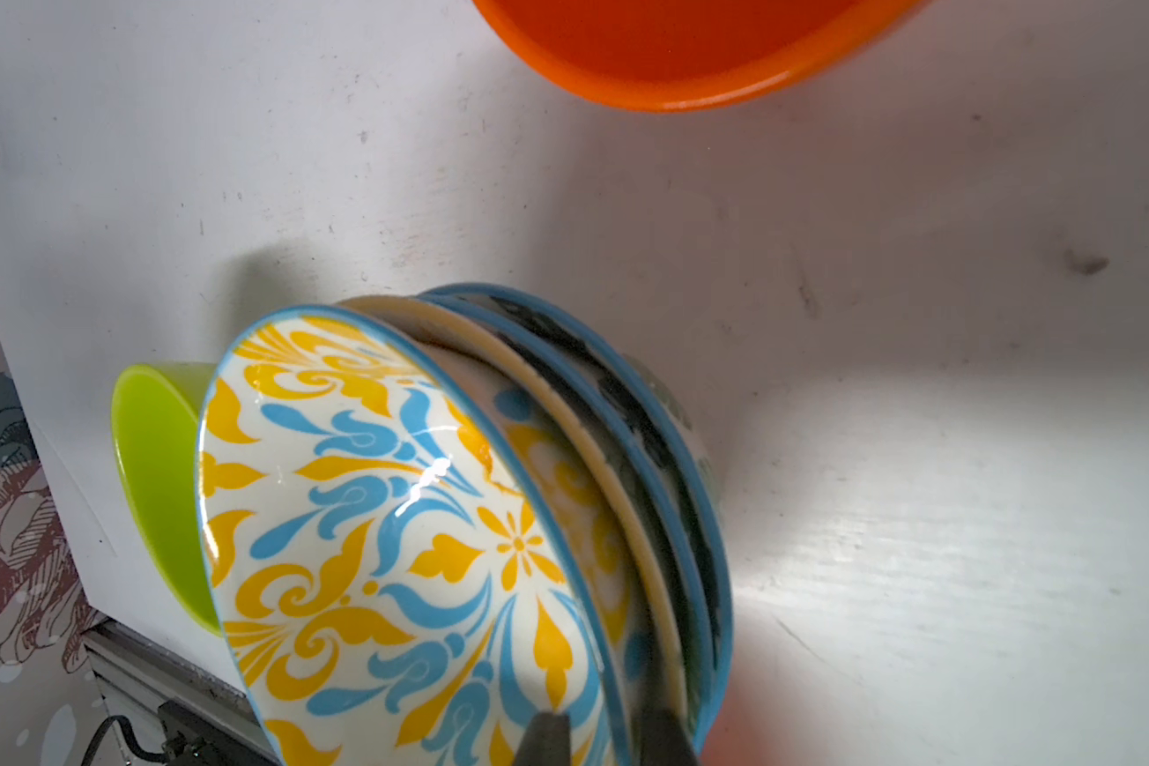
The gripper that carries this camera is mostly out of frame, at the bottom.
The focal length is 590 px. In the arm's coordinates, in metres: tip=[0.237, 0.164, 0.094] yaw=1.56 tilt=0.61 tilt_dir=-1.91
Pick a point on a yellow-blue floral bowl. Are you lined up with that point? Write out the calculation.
Yellow-blue floral bowl: at (394, 559)
Spot straight below the gripper: (773, 526)
Gap right in the image ~ -0.086 m
Gap up in the image ~ -0.008 m
Image right, in the arm's axes = (cos(yaw), sin(yaw)) = (cos(1.56), sin(1.56)) = (0.011, 1.000)
Image up, in the arm's axes = (-sin(yaw), cos(yaw)) = (-1.000, 0.011)
Move = gap right * image right + gap up * image up = -0.086 * (0.011, 1.000) + (-0.008) * (-1.000, 0.011) = (0.007, -0.086) m
Target = tip + move = (0.237, 0.164) + (0.007, -0.086) = (0.244, 0.078) m
Distance to move = sqrt(0.007**2 + (-0.086)**2) = 0.086 m
Lined up (within 0.02 m)? 0.086 >= 0.02, so no
